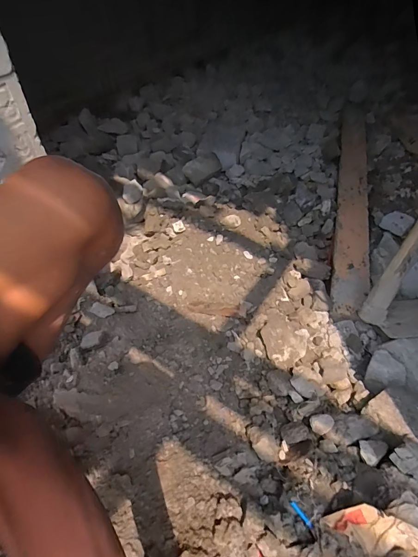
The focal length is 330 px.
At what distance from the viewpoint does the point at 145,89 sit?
193.0 centimetres

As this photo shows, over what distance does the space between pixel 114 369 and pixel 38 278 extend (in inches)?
18.76

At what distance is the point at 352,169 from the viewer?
145.4 centimetres

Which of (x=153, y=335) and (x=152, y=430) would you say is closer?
(x=152, y=430)

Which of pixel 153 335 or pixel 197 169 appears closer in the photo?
pixel 153 335

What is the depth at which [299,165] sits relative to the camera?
159.7cm

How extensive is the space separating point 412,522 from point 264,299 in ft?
1.845

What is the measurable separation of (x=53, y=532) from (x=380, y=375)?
763 mm

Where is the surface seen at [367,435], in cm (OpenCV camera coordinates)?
(31.4, 31.2, 65.7)

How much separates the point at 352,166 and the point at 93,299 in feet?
4.057

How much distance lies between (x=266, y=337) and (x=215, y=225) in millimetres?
546

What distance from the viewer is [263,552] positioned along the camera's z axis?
47.8 cm

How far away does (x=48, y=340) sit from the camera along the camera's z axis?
35.2cm

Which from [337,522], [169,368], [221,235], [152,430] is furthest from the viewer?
[221,235]

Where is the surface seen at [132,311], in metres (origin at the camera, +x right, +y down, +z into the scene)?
(-0.204, 0.090, 0.886)

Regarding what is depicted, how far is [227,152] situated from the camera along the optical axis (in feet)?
5.153

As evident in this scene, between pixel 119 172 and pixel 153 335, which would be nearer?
pixel 153 335

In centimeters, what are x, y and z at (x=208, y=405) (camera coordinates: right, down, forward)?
(-0.2, 27.7, 72.1)

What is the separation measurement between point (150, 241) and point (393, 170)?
128.0 centimetres

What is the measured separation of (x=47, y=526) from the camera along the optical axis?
0.244 meters

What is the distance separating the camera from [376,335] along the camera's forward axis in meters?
0.934

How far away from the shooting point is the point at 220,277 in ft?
3.452

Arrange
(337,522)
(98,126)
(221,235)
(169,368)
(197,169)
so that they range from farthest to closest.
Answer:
(98,126), (197,169), (221,235), (169,368), (337,522)
